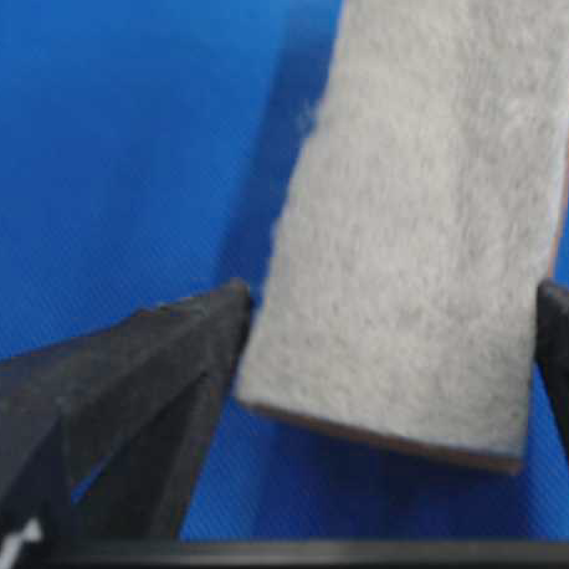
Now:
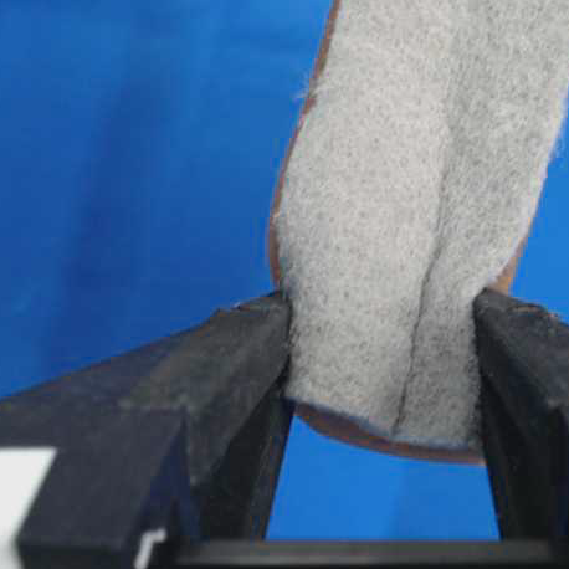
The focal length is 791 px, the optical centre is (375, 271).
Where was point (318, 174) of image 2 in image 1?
moved
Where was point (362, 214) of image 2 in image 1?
moved
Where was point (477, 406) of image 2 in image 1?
moved
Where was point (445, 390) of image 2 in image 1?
moved
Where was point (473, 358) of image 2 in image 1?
moved
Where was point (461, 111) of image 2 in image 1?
moved
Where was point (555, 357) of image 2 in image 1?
on the gripper
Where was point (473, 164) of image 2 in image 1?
moved
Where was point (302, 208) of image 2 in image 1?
moved
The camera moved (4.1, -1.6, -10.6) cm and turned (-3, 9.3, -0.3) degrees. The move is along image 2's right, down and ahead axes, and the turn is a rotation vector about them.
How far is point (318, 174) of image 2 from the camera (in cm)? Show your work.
Match in image 1: it moved, so can't triangulate
Depth ~ 14.6 cm
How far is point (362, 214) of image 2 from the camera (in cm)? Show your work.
Match in image 1: it moved, so can't triangulate
Depth ~ 14.6 cm
